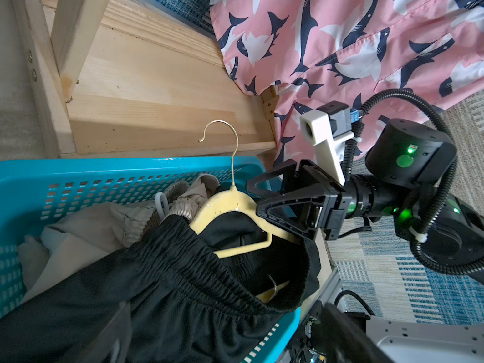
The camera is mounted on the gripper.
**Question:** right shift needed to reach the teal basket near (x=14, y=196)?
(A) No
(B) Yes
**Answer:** A

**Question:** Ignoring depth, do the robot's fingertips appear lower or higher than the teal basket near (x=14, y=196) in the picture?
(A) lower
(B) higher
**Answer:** A

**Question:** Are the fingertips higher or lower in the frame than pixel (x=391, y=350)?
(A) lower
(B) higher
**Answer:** B

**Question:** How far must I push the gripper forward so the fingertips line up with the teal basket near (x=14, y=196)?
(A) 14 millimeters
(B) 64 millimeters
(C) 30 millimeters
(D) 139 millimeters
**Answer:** B

